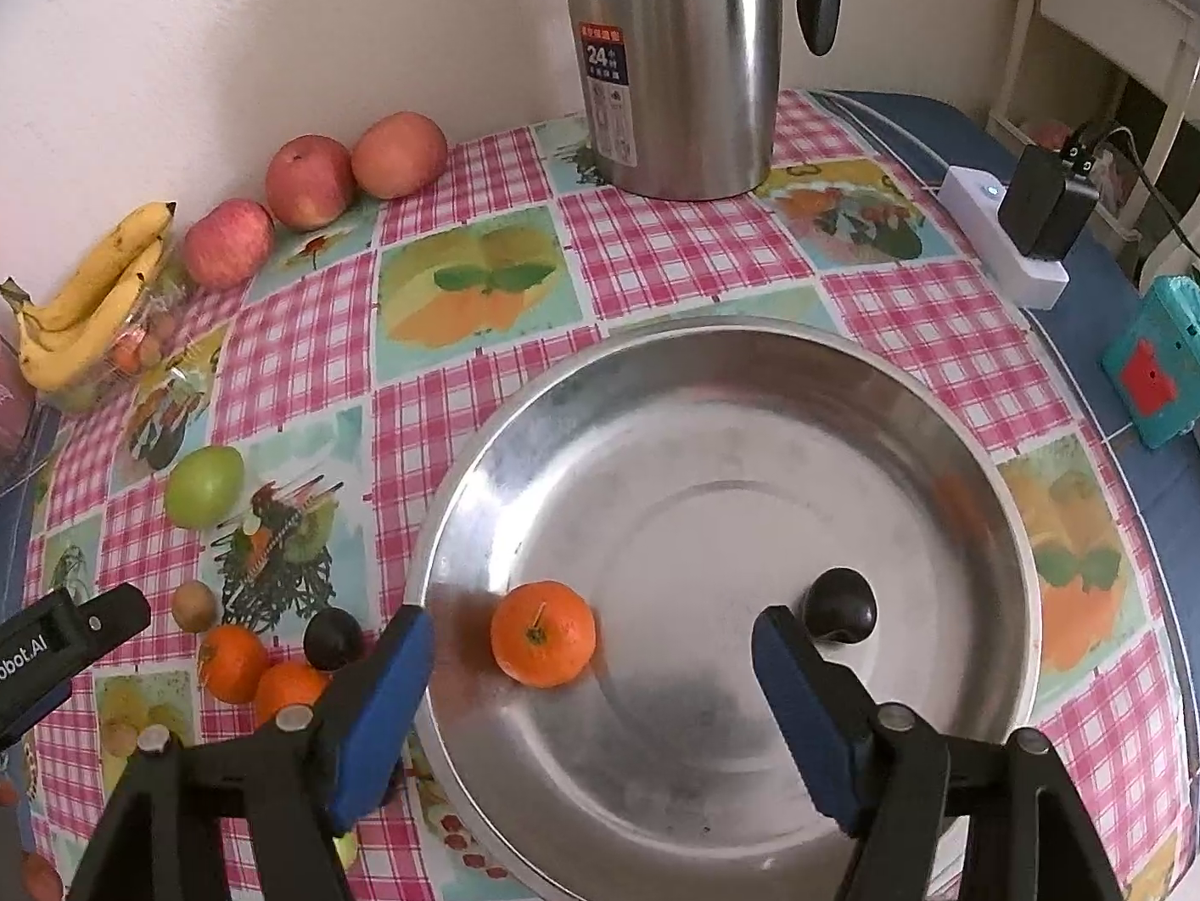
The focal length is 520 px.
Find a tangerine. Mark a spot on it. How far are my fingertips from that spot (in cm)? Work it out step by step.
Where the fingertips would meet: at (594, 621), depth ≈ 12.9 cm
Tangerine: at (544, 635), depth ≈ 16.7 cm
Ahead = object depth − fingertip depth = 16.7 − 12.9 = 3.8 cm
Right of the fingertips ≈ -1.6 cm
Down from the fingertips ≈ 1.6 cm
Total distance = √(ahead² + right² + down²) = √(3.8² + (-1.6)² + 1.6²) = 4.4 cm
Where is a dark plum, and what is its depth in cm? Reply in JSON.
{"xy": [841, 604], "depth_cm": 16.5}
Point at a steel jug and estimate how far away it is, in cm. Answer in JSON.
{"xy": [678, 39], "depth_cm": 20.1}
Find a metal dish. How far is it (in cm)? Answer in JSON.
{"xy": [763, 871], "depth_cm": 13.8}
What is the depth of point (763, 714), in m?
0.17
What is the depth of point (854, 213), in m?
0.27
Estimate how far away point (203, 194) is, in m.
0.32
